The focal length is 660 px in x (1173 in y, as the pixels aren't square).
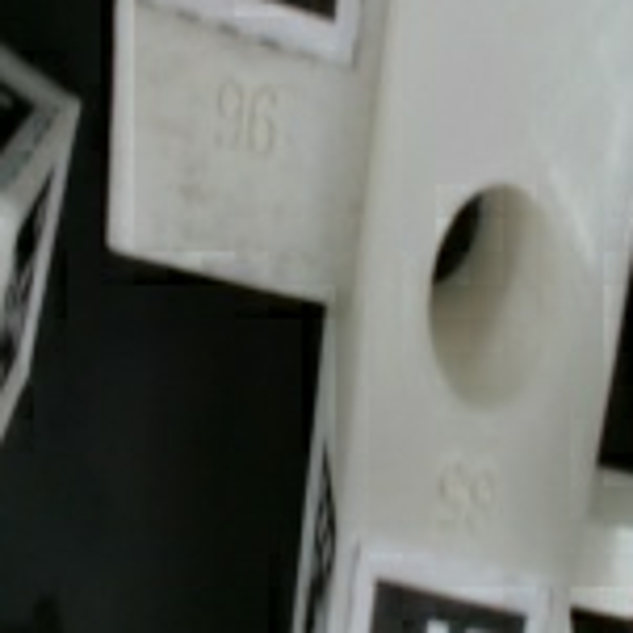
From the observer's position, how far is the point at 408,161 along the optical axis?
0.076m

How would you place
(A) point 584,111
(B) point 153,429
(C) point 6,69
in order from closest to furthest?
(A) point 584,111, (C) point 6,69, (B) point 153,429

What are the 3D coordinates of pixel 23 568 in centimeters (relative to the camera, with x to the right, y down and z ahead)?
(-5.5, 2.7, 12.4)

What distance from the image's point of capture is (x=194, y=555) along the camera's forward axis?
0.415 feet

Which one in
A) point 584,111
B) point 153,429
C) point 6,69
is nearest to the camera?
point 584,111

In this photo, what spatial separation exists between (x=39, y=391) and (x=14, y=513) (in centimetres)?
1.5

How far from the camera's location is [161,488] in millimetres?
123

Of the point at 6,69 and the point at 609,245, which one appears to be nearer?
the point at 609,245

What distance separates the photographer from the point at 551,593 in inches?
3.38

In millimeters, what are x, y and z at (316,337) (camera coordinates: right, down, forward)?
(0, 2, 118)

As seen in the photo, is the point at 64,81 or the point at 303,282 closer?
the point at 303,282

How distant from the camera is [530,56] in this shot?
75 millimetres

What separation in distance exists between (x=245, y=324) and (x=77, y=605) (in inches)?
1.82

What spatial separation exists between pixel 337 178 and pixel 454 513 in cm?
2.8

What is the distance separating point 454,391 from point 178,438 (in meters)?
0.058

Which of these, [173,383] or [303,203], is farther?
[173,383]

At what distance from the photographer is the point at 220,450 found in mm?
122

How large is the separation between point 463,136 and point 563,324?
0.018 metres

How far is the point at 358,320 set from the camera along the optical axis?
80mm

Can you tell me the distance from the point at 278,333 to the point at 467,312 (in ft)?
0.117

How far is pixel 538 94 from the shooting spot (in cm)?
7.6

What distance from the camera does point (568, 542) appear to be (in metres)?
0.085

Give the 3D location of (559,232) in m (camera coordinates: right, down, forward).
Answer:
(0.029, -0.006, 0.079)
